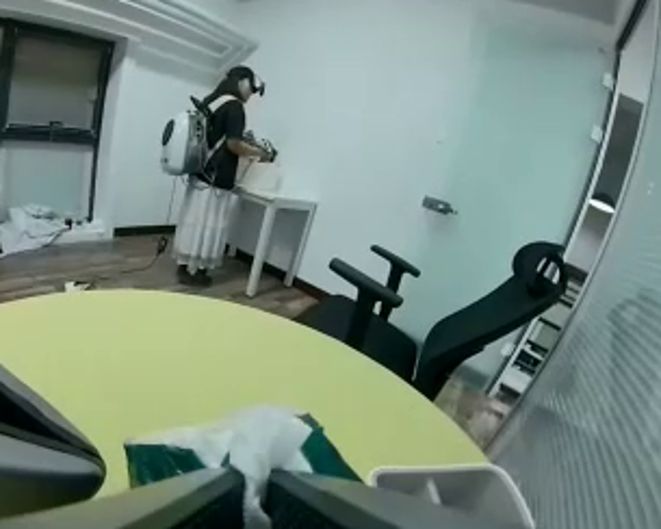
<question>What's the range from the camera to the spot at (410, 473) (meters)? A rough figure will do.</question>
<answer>It's 0.2m away.</answer>
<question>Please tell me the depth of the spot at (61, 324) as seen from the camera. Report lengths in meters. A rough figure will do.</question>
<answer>0.3m or so.</answer>
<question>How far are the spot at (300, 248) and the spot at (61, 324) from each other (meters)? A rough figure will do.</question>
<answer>Straight line: 2.0m.</answer>
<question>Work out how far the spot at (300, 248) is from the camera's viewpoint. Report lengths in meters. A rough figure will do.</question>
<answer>Around 2.3m.</answer>
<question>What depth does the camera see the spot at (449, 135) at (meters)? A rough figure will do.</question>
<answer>Depth: 1.8m.</answer>
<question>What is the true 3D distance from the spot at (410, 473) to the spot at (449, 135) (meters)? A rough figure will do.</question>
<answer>About 1.9m.</answer>
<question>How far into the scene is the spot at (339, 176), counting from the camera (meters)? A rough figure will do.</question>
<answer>It's about 2.2m away.</answer>
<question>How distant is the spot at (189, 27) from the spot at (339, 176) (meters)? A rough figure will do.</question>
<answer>Somewhere around 1.6m.</answer>
